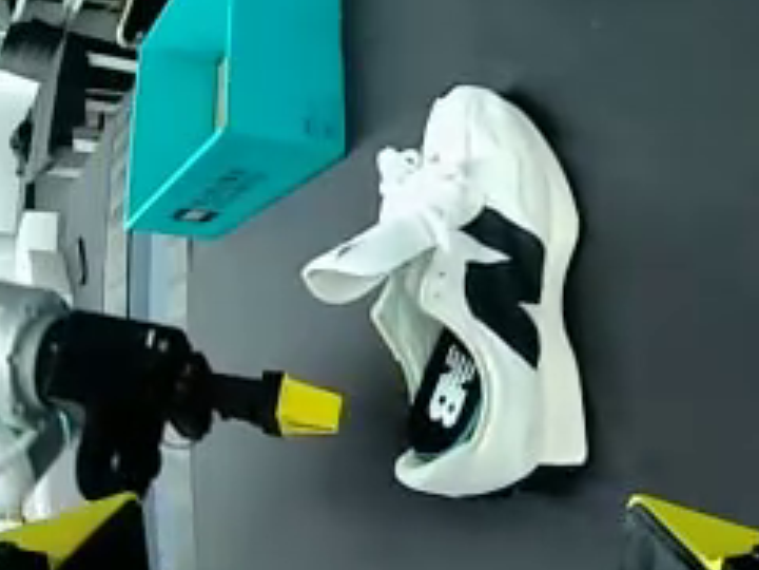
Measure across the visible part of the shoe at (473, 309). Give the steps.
True size ≈ 24.0 cm
Edges: (397, 150), (550, 470)
Apparent size = √((550 - 397)² + (470 - 150)²) = 355 px
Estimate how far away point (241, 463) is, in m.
0.841
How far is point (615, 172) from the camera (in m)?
0.420
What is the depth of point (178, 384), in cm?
37.9
